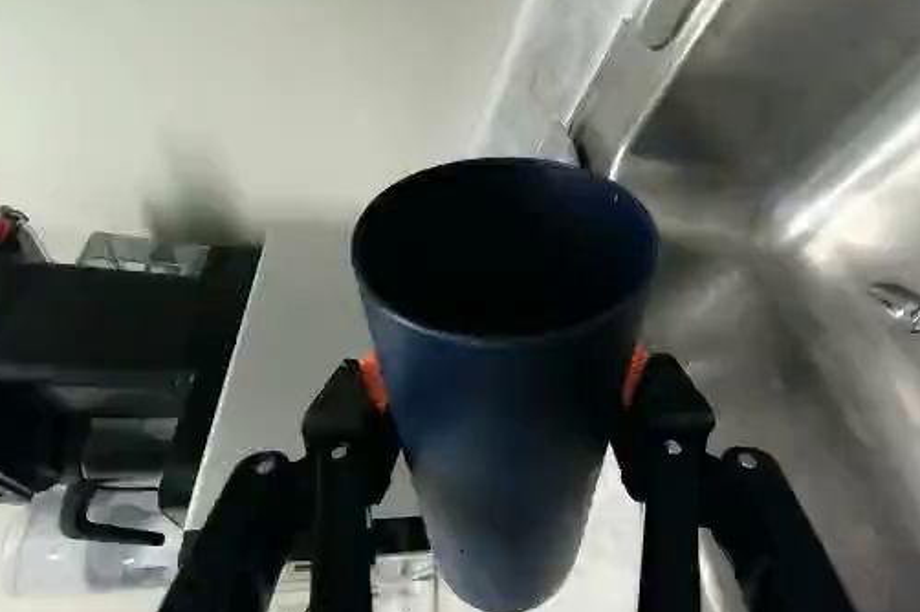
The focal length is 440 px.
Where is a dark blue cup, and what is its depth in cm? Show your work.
Pixel: (504, 270)
Edges: (432, 542), (526, 160)
Size in pixels = sqrt((526 - 432)^2 + (542 - 160)^2) = 393 px
Physical size ≈ 14.0 cm
Distance = focal length * physical size / size in pixels = 440 * 14.0 / 393 = 15.7 cm
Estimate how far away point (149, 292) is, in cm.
47.4
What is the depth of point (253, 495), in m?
0.110
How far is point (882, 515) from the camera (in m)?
0.301
